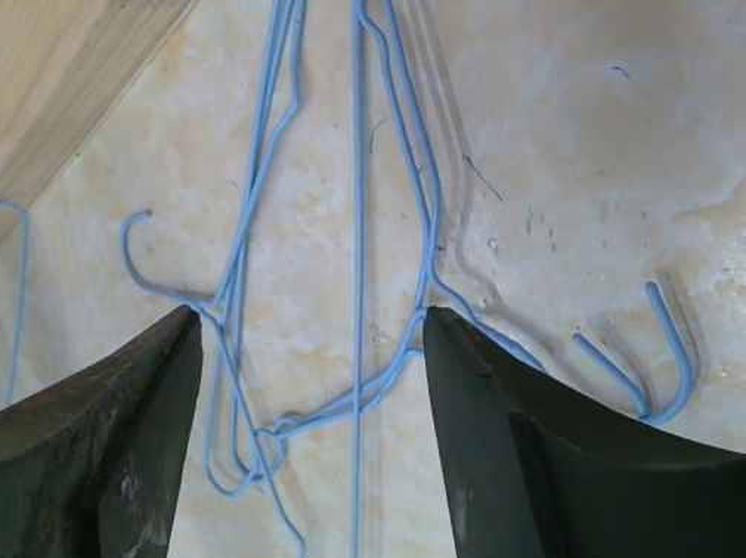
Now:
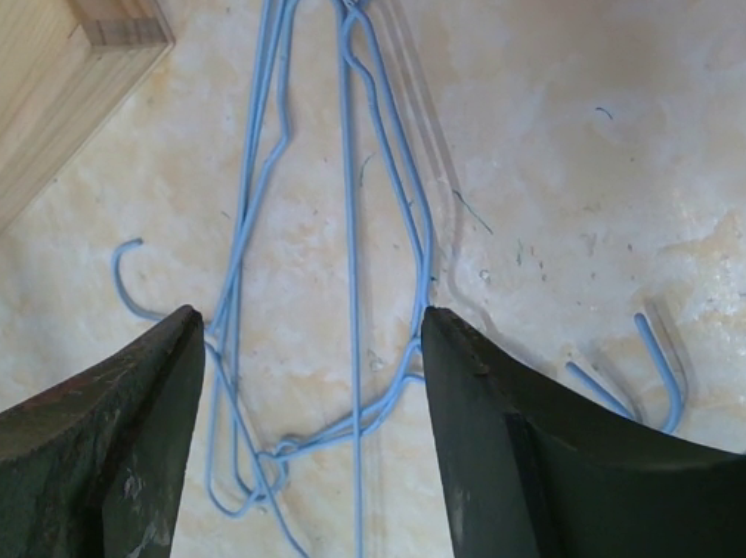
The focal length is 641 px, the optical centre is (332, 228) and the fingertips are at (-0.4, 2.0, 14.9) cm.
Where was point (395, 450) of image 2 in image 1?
[395, 429]
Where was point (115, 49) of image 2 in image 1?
out of view
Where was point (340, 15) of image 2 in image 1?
out of view
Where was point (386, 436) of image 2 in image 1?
[386, 413]
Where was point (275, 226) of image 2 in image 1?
[283, 195]
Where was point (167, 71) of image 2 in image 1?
[183, 38]
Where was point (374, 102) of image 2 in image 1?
[387, 65]
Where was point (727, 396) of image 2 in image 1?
[740, 372]
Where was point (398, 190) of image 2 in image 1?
[408, 156]
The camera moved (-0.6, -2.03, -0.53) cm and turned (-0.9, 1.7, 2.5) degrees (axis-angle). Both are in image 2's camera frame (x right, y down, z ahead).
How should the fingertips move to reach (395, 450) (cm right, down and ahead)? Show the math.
In image 1: (395, 429)
Lens distortion: small
Without the rotation = (395, 429) rotated by (0.9, -1.7, -2.5) degrees = (384, 415)
Shift in y = 415 - 450 = -35 px
Pixels from centre = 415 - 228 = 187 px
Depth = (focal length * move down - pixels from centre * move ahead) / shift = (641 * (-2.03) - 187 * (-0.53)) / (-35) = (-1301.23 - (-99.11)) / (-35) = -1202.12 / (-35) = 34.3 cm
Right of the camera = (x - centre x) * depth / focal length = (395 - 332) * 34.3 / 641 = 3.4 cm
Down from the camera = (y - centre y) * depth / focal length = (450 - 228) * 34.3 / 641 = 11.9 cm
From the fingertips = (right, down, depth) - fingertips = (3.4, 11.9, 34.3) - (-0.4, 2.0, 14.9) = (3.8, 9.9, 19.4) cm
Between the fingers? no
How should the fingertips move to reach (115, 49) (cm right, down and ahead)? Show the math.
In image 1: out of view, so can't triangulate
Depth by eye: about 31.9 cm
Right of the camera = (x - centre x) * depth / focal length = (115 - 332) * 31.9 / 641 = -10.8 cm
Down from the camera = (y - centre y) * depth / focal length = (49 - 228) * 31.9 / 641 = -8.9 cm
From the fingertips = (right, down, depth) - fingertips = (-10.8, -8.9, 31.9) - (-0.4, 2.0, 14.9) = (-10.4, -10.9, 17.0) cm
Between the fingers? no
